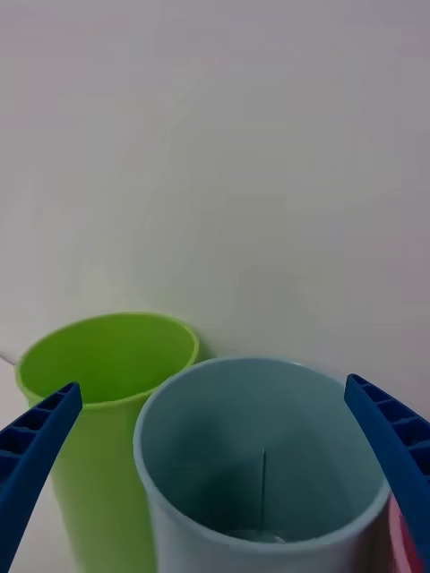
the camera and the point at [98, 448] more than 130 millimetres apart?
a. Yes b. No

a.

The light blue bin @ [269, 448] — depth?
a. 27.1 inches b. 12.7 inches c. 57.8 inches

b.

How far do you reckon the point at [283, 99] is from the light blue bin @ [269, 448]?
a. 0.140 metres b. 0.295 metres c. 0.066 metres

b.

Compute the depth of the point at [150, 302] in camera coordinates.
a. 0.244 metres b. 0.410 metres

b.

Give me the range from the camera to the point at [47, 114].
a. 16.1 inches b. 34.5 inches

a.

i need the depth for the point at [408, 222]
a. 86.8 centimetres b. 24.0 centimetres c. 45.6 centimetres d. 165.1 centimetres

b.

